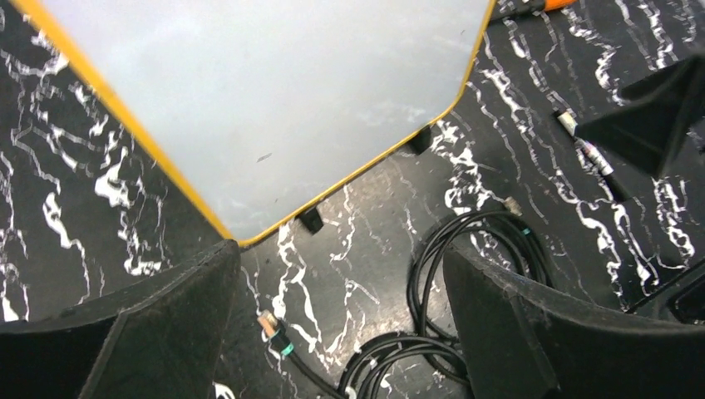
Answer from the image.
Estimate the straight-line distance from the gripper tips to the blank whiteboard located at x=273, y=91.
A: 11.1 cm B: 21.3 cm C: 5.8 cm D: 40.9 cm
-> A: 11.1 cm
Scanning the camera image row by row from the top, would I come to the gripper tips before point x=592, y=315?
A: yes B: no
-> A: yes
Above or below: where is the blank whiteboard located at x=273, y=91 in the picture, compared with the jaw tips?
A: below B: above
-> B: above
